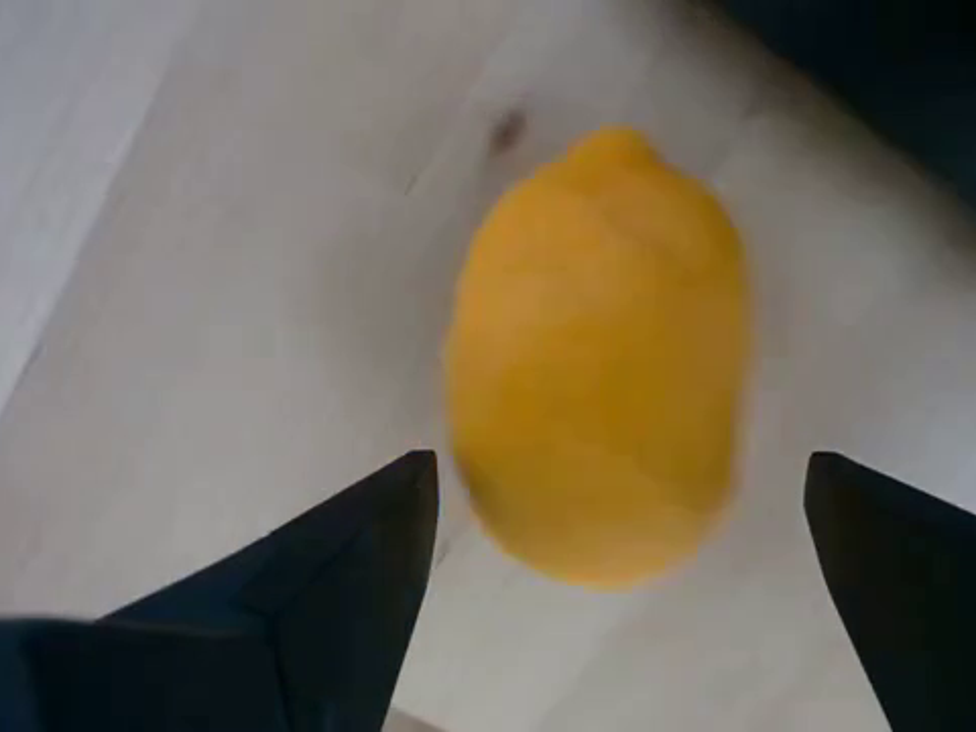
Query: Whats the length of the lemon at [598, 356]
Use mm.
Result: 75 mm
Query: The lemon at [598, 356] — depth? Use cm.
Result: 9.6 cm
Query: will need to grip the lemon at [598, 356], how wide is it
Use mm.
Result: 48 mm
